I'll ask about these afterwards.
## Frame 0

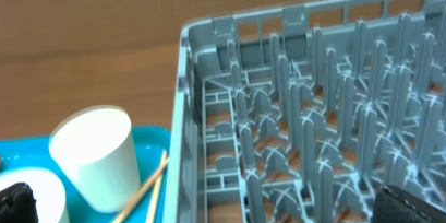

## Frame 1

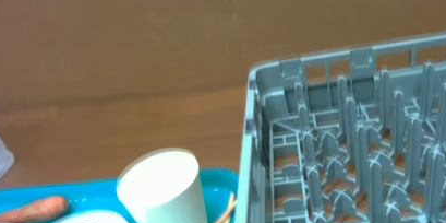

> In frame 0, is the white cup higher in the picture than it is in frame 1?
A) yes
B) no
A)
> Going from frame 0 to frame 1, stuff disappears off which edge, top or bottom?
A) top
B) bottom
B)
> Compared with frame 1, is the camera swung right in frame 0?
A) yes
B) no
A)
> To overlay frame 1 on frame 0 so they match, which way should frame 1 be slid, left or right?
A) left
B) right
A)
